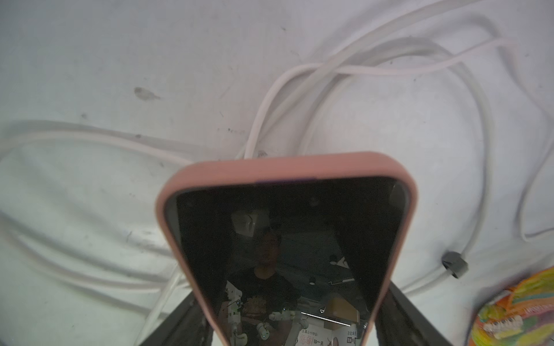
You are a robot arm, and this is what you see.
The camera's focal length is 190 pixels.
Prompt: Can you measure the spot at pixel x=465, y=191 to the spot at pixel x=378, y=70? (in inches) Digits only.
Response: 5.3

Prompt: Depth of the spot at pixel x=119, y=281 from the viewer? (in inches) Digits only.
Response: 4.4

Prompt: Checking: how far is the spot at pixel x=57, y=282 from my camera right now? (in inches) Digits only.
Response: 4.0

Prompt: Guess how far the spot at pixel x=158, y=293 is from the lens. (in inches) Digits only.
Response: 4.7

